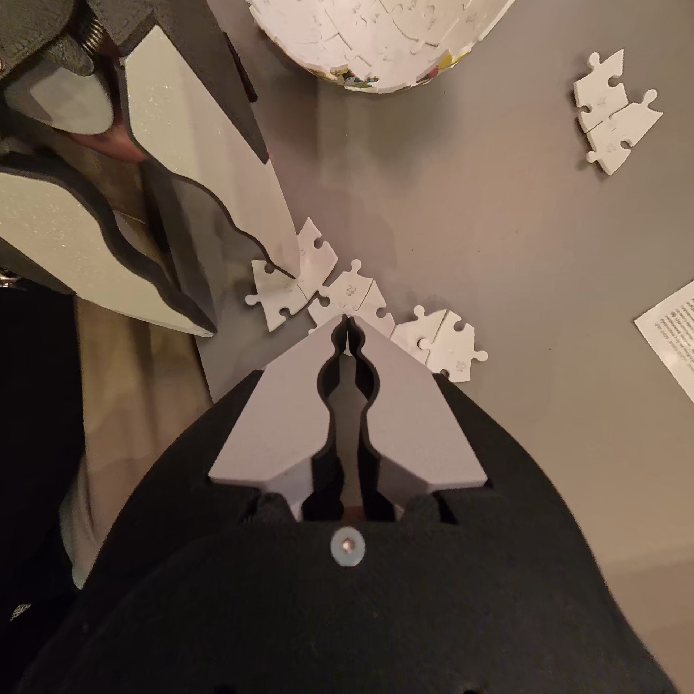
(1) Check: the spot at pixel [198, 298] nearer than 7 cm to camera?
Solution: nope
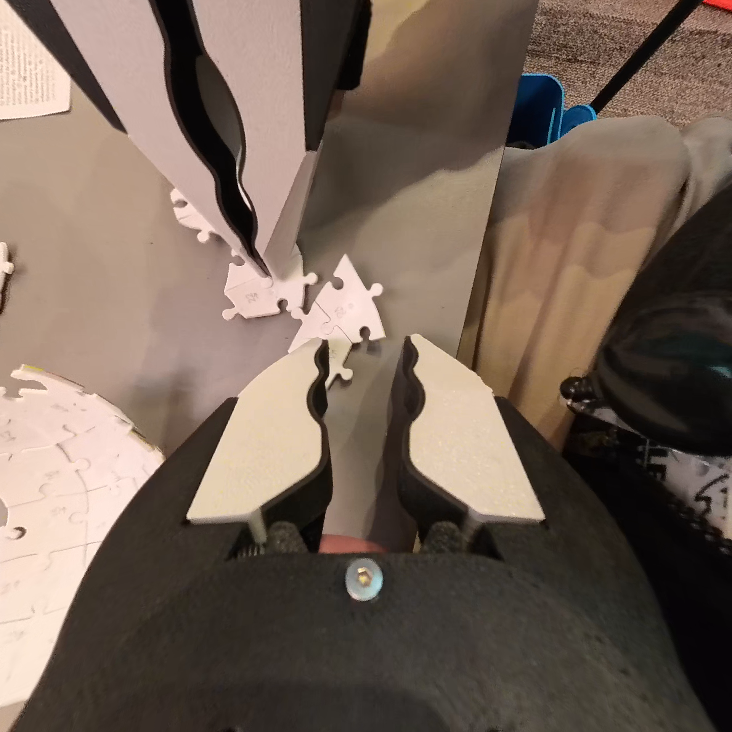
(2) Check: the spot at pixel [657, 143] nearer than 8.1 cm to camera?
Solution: nope
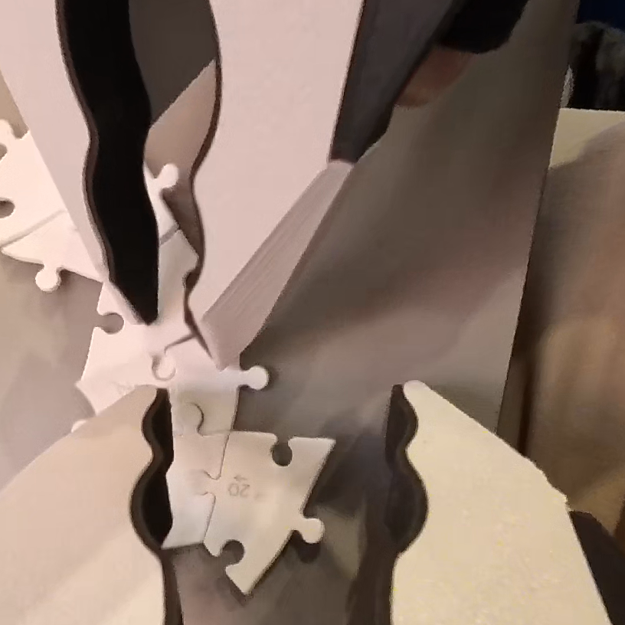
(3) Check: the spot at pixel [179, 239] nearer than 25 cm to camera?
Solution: yep
